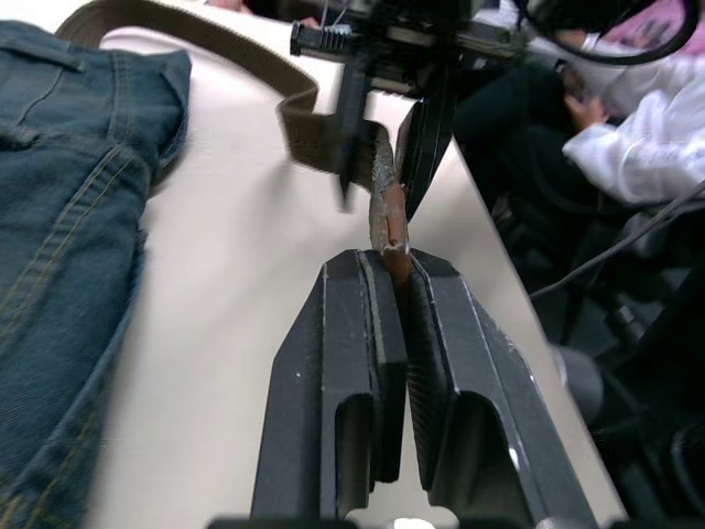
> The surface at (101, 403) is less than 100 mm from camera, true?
Nope
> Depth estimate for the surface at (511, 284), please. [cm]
26.3 cm
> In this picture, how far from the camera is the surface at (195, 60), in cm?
39.8 cm
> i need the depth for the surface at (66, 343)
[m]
0.163 m
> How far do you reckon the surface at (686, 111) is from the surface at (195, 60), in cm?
92.4 cm
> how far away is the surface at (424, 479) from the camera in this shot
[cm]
6.9 cm
